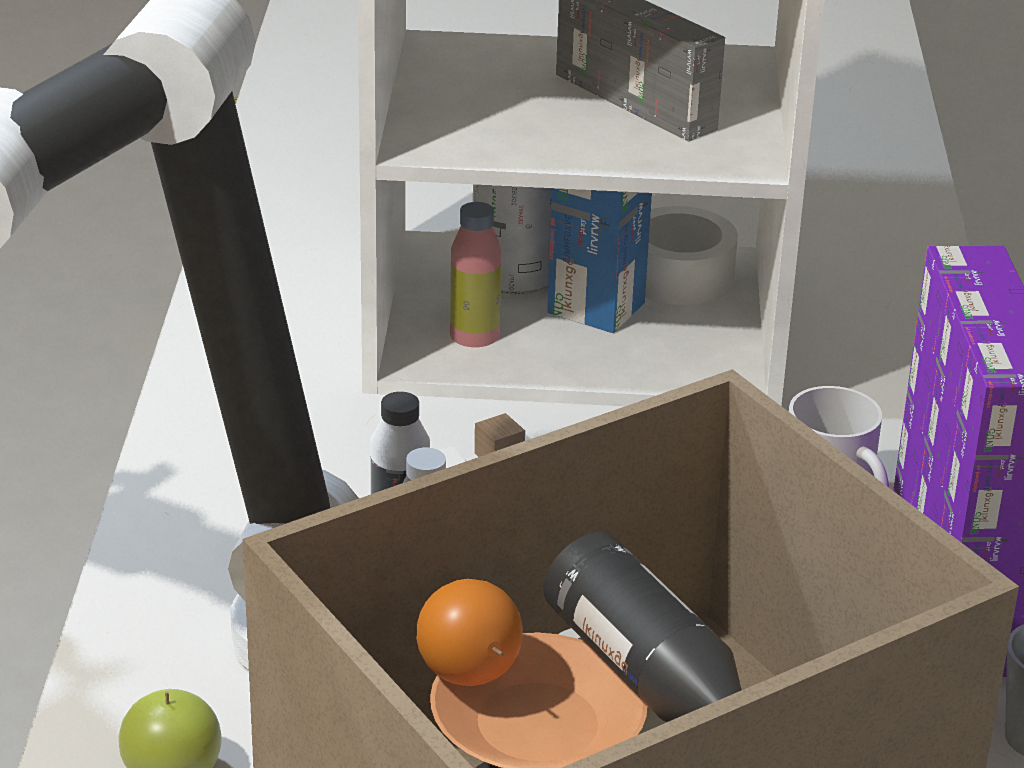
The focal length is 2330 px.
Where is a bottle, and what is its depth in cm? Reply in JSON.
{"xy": [639, 627], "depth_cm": 149.1}
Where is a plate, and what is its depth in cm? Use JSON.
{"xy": [541, 707], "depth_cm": 153.5}
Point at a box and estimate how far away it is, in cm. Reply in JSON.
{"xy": [969, 407], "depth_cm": 165.3}
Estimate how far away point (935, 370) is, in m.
1.75
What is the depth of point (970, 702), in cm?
152.1
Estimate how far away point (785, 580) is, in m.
1.69
